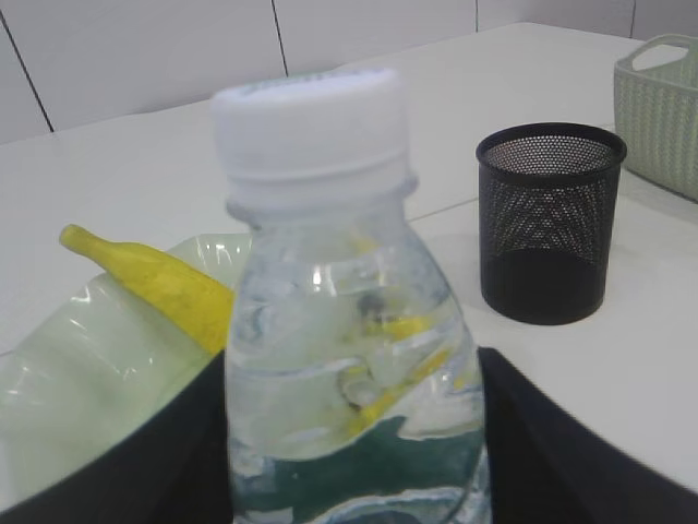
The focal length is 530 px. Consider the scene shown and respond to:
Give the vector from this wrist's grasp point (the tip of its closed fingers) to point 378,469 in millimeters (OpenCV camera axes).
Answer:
(2, 4, -36)

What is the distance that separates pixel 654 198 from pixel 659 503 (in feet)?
1.465

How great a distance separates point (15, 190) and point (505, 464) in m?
0.726

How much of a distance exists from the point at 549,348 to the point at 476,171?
0.254 meters

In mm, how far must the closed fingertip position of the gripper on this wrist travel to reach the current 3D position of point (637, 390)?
229

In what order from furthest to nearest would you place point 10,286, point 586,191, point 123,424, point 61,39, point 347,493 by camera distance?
point 61,39 > point 10,286 > point 123,424 > point 586,191 > point 347,493

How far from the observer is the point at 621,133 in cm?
48.1

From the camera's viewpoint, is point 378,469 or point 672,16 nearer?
point 378,469

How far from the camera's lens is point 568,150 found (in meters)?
0.346

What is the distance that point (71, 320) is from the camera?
0.326 meters

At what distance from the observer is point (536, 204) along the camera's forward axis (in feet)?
0.971

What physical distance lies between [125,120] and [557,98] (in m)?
0.642

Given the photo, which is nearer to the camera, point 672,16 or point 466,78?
point 466,78

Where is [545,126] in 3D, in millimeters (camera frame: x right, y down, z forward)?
(125, -75, 345)

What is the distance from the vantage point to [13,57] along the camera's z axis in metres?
0.781

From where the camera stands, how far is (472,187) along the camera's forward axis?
0.511 m

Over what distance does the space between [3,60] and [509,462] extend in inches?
36.07

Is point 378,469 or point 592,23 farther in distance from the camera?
point 592,23

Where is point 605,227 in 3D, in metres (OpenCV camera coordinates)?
(0.148, -0.010, 0.311)

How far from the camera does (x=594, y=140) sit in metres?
0.330

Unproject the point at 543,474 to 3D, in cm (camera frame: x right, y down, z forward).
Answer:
(2.7, 3.3, 7.7)

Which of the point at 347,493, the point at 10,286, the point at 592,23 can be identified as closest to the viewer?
the point at 347,493

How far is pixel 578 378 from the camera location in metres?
0.300

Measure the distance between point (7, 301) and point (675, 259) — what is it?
1.701 ft

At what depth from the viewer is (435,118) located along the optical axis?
679 millimetres

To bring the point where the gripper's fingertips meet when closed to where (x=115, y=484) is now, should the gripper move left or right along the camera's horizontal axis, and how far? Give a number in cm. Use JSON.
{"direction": "left", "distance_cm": 3.2}

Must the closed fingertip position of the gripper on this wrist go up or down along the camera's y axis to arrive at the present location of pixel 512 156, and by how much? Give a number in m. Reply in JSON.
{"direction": "up", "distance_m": 0.089}
